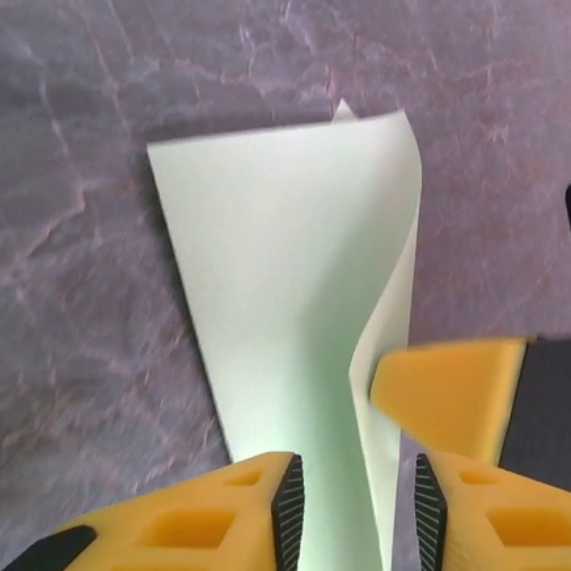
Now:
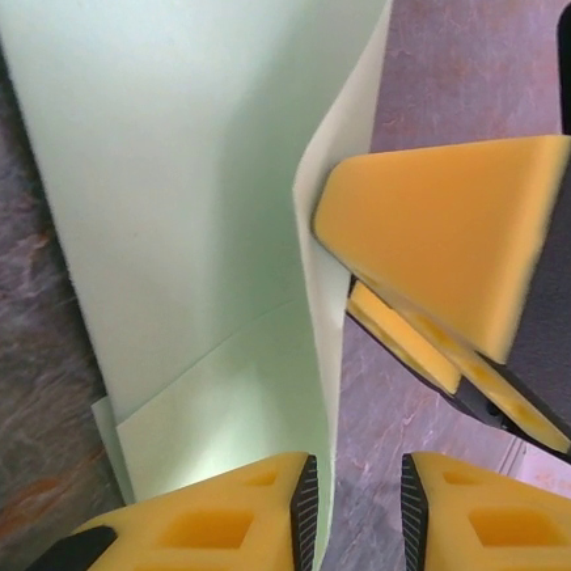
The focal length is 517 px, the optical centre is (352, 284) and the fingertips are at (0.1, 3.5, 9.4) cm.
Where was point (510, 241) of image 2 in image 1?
[486, 416]
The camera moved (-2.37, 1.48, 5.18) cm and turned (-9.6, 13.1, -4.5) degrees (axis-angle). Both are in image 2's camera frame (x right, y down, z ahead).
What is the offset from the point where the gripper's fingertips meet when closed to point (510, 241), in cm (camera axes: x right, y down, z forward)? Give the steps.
In image 1: (486, 416)
Lens distortion: small
With the camera's turn undone = (486, 416) rotated by (9.6, -13.1, 4.5) degrees = (356, 329)
Shift in x = 356 − 510 = -154 px
Pixels from centre = 356 − 352 = 4 px
Depth = (focal length × move right − pixels from centre × move ahead) / shift = (517 × (-2.37) − 4 × 5.18) / (-154) = (-1225.29 − 20.72) / (-154) = -1246.01 / (-154) = 8.1 cm
Right of the camera = (x − centre x) × depth / focal length = (510 − 352) × 8.1 / 517 = 2.5 cm
Down from the camera = (y − centre y) × depth / focal length = (241 − 284) × 8.1 / 517 = -0.7 cm
From the fingertips = (right, down, depth) − fingertips = (2.5, -0.7, 8.1) − (0.1, 3.5, 9.4) = (2.4, -4.2, -1.3) cm
Would closing now pinch that exact spot? no
